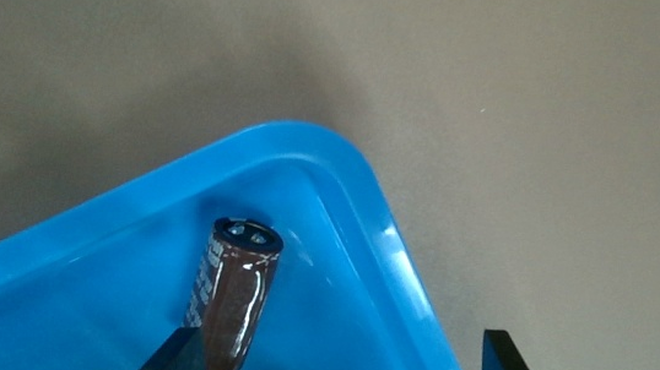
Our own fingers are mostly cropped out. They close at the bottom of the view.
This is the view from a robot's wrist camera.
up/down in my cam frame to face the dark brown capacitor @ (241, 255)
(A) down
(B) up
(B) up
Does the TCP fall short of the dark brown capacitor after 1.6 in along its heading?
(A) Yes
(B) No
(B) No
